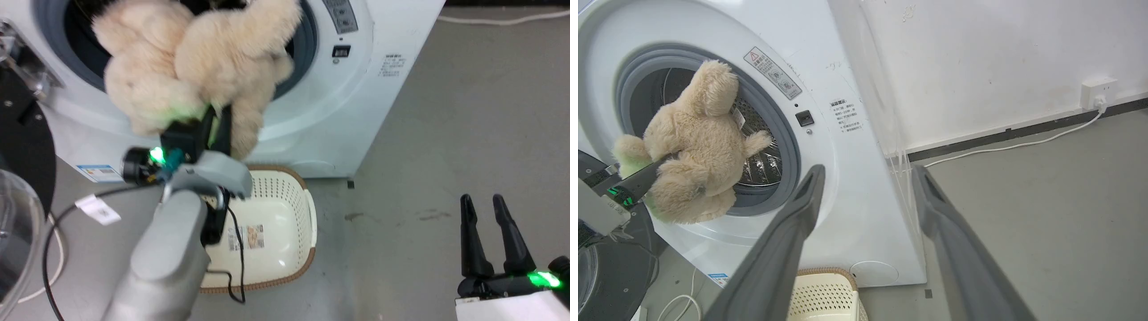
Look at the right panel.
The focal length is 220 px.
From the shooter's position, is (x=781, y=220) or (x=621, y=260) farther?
(x=621, y=260)

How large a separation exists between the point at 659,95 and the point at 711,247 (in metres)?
0.362

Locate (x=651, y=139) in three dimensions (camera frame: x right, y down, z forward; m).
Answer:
(-0.262, -0.022, 0.266)

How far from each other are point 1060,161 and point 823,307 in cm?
83.4

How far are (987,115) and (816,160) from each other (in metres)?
0.723

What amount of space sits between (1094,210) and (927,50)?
25.39 inches

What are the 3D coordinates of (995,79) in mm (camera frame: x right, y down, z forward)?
(465, -269, 741)

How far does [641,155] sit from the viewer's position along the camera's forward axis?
0.266m

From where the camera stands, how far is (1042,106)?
2.522ft

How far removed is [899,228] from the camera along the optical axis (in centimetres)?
41.0

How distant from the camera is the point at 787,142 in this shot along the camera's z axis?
0.355 meters

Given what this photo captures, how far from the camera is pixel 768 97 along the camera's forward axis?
32.3 centimetres

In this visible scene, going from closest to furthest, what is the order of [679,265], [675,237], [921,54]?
[675,237], [921,54], [679,265]

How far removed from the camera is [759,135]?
0.340 m

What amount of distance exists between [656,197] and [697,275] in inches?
32.36

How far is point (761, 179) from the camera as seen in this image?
51.3 centimetres

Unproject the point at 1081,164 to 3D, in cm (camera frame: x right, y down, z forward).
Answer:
(67.8, 2.1, 64.5)

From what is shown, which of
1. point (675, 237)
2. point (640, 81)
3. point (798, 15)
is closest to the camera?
point (798, 15)

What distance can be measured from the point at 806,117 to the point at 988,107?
735mm

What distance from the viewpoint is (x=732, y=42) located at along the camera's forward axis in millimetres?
282

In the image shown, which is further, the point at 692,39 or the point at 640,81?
the point at 640,81

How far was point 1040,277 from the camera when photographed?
460mm
